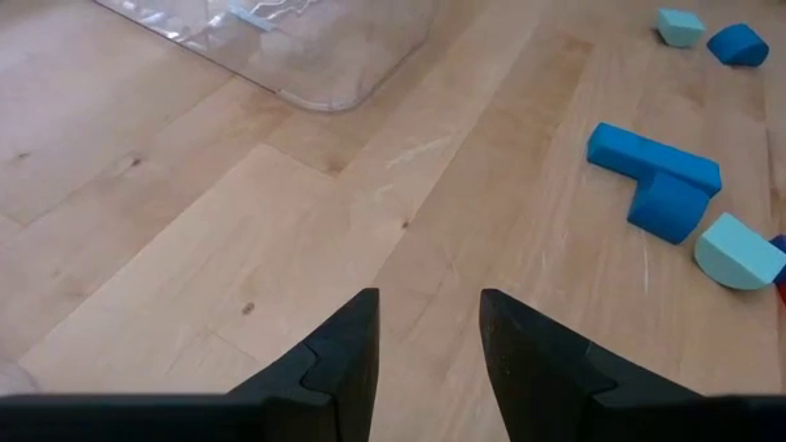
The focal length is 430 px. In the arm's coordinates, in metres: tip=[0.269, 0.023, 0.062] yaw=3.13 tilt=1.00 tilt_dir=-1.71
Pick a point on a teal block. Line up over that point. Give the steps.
Teal block: pixel (740, 260)
Going straight down, the gripper lands at: (379, 395)
Gap right in the picture ≈ 0.177 m
Gap up in the picture ≈ 0.068 m
Picture right, in the arm's axes = (cos(yaw), sin(yaw)) = (cos(3.13), sin(3.13)) = (-1.000, 0.012)
Picture up, in the arm's axes = (-sin(yaw), cos(yaw)) = (-0.012, -1.000)
Move = gap right * picture right + gap up * picture up = 0.177 * (-1.000, 0.012) + 0.068 * (-0.012, -1.000) = (-0.178, -0.066) m
Goal = tip + move = (0.269, 0.023) + (-0.178, -0.066) = (0.091, -0.043) m
Distance to move = sqrt((-0.178)^2 + (-0.066)^2) = 0.190 m
Lined up before moving (within 0.02 m)? 0.190 >= 0.02, so no
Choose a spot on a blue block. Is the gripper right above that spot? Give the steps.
Blue block: pixel (738, 46)
Going straight down, the gripper lands at: (379, 395)
Gap right in the picture ≈ 0.294 m
Gap up in the picture ≈ 0.292 m
Picture right, in the arm's axes = (cos(yaw), sin(yaw)) = (cos(3.13), sin(3.13)) = (-1.000, 0.012)
Picture up, in the arm's axes = (-sin(yaw), cos(yaw)) = (-0.012, -1.000)
Move = gap right * picture right + gap up * picture up = 0.294 * (-1.000, 0.012) + 0.292 * (-0.012, -1.000) = (-0.298, -0.288) m
Goal = tip + move = (0.269, 0.023) + (-0.298, -0.288) = (-0.029, -0.265) m
Distance to move = sqrt((-0.298)^2 + (-0.288)^2) = 0.414 m
Lined up (within 0.02 m)? 0.414 >= 0.02, so no
